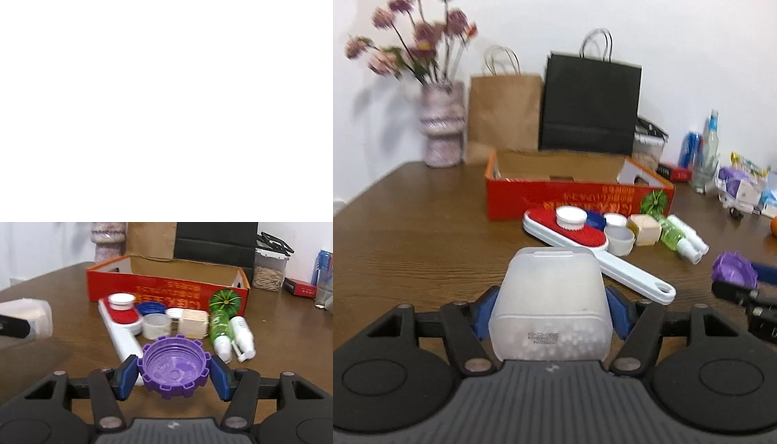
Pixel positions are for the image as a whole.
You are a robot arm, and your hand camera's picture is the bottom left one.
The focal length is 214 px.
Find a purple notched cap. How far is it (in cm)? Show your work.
Pixel: (174, 366)
Edges: (139, 369), (209, 365)
Apparent size = √((209 - 139)² + (369 - 365)²) = 70 px
True size ≈ 4.4 cm
Depth = focal length × true size / apparent size = 214 × 4.4 / 70 = 13.5 cm
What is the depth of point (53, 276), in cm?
62.3
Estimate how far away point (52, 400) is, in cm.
6.3
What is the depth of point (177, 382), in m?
0.130
